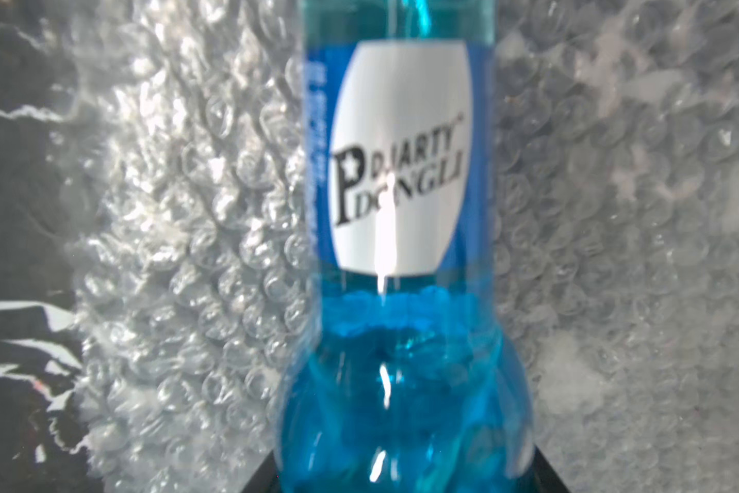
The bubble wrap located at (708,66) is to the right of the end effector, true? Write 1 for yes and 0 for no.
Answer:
1
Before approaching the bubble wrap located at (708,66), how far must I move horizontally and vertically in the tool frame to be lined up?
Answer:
Right: 77 mm / up: 87 mm.
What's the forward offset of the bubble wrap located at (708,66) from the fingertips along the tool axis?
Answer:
39 mm.
